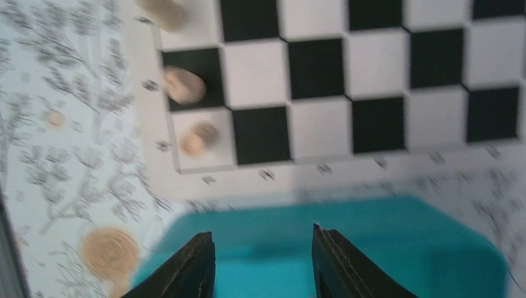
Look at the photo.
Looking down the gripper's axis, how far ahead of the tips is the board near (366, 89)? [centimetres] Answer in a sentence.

The approach depth from the fingertips to the board near (366, 89) is about 9 cm.

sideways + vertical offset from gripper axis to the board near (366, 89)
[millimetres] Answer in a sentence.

Move the gripper 59 mm to the right and 36 mm up.

